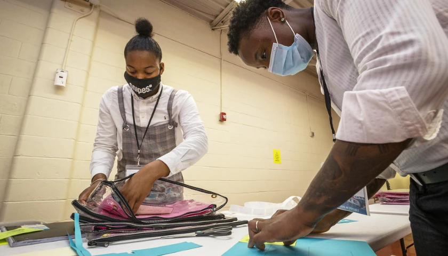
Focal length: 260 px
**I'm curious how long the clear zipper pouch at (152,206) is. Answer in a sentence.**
The physical length of the clear zipper pouch at (152,206) comes to roughly 38.1 cm.

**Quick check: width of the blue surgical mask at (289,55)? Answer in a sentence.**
The real-world width of the blue surgical mask at (289,55) is close to 15.6 cm.

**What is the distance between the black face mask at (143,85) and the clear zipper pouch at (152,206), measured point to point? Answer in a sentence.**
The real-world distance between the black face mask at (143,85) and the clear zipper pouch at (152,206) is approximately 44.2 cm.

